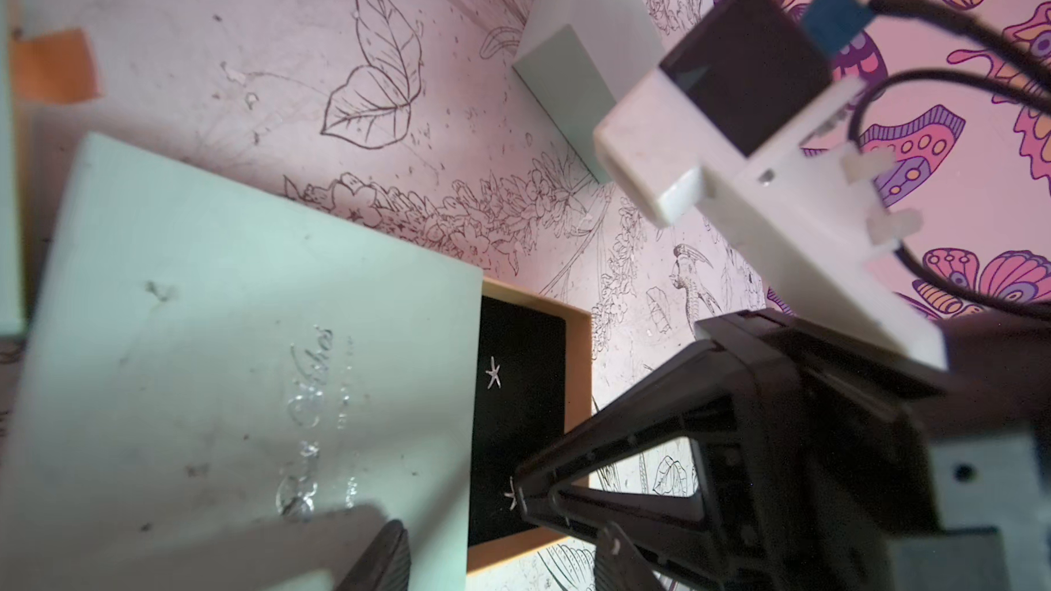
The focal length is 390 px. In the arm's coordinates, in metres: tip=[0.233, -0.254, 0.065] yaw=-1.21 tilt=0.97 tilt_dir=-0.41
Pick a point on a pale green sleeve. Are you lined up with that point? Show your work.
Pale green sleeve: at (240, 376)
Spot straight below the gripper: (450, 524)
Error right in the picture ≈ -0.054 m
Error up in the picture ≈ 0.038 m
Picture right, in the arm's axes = (cos(yaw), sin(yaw)) = (cos(-1.21), sin(-1.21)) = (0.353, -0.936)
Picture up, in the arm's axes = (-sin(yaw), cos(yaw)) = (0.936, 0.353)
Move = error right * picture right + error up * picture up = -0.054 * (0.353, -0.936) + 0.038 * (0.936, 0.353) = (0.017, 0.064) m
New position = tip + move = (0.233, -0.254) + (0.017, 0.064) = (0.250, -0.190) m
Distance to move = sqrt(0.017^2 + 0.064^2) = 0.066 m
Lined up (within 0.02 m)? 0.066 >= 0.02, so no
